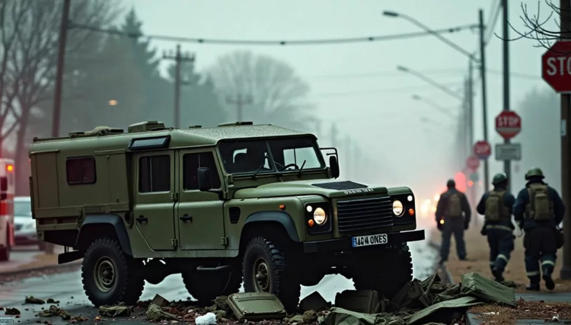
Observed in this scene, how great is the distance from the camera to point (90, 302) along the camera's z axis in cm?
1633

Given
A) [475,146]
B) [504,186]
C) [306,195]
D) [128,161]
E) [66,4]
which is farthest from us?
[475,146]

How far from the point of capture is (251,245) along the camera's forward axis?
13.1 meters

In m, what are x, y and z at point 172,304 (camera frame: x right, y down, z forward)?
(-1.51, 1.89, 14.74)

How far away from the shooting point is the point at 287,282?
12.6 m

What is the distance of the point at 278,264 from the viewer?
41.3 ft

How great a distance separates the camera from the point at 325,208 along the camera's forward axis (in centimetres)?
1265

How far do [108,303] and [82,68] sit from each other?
5632 cm

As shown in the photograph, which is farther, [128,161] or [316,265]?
[128,161]

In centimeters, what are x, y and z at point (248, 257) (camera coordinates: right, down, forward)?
(-44, 113, 1313)

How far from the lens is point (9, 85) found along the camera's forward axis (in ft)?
201

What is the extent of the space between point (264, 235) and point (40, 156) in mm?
4990

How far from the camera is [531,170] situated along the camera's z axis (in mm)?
16469

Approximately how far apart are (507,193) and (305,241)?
633 cm

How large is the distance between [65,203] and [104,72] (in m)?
59.6

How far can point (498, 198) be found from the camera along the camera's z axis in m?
17.9

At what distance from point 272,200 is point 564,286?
5997 millimetres

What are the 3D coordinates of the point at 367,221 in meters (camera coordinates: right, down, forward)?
(0.95, 0.68, 12.92)

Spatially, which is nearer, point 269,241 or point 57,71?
point 269,241

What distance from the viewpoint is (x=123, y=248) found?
1516cm

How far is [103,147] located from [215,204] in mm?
2573

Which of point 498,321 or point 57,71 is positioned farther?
point 57,71

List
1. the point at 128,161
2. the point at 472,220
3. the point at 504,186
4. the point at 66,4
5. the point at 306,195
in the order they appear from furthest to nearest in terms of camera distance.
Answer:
the point at 472,220, the point at 66,4, the point at 504,186, the point at 128,161, the point at 306,195
